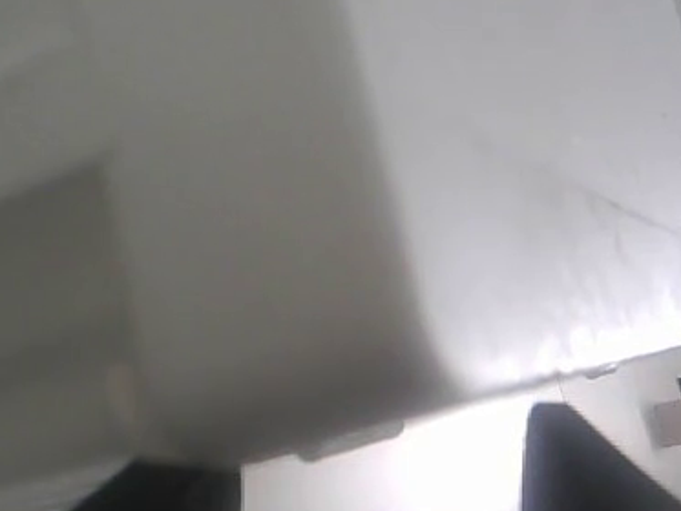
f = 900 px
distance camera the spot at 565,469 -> about 3.9 in
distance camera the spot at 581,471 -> about 3.7 in
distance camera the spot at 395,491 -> about 20.8 in
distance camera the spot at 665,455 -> about 46.1 in
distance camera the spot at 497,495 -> about 25.5 in
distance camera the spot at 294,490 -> about 17.5 in
